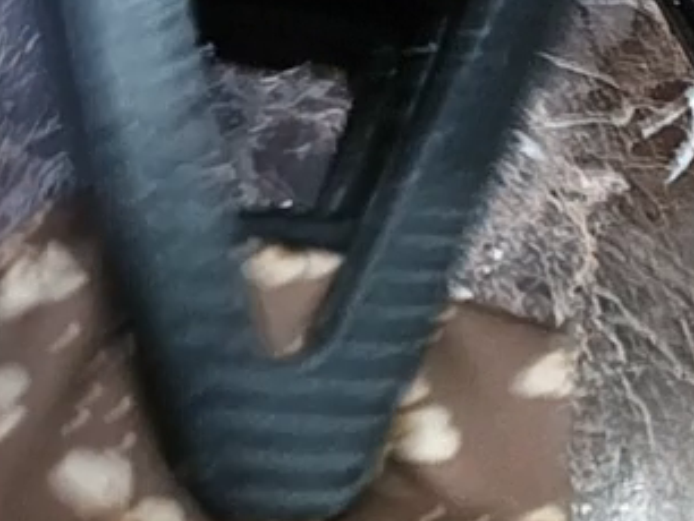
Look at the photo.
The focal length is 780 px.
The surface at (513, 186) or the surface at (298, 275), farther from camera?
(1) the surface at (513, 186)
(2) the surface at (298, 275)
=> 1
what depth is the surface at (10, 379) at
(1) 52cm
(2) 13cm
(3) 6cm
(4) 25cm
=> 3
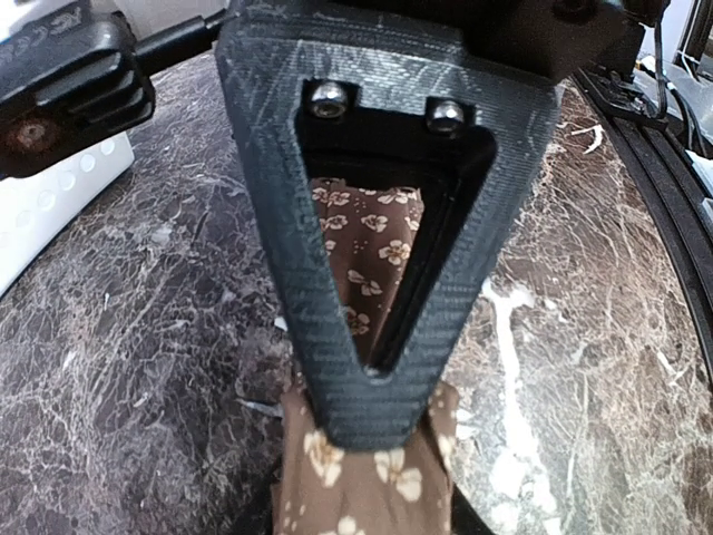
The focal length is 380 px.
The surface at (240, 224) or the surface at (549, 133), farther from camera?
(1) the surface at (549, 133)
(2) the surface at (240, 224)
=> 2
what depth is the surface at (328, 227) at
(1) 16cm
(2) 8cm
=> 1
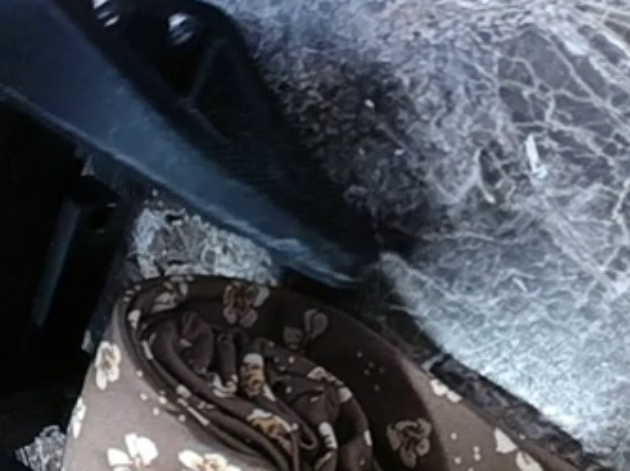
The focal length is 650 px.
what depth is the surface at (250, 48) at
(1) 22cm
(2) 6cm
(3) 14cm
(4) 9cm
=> 3
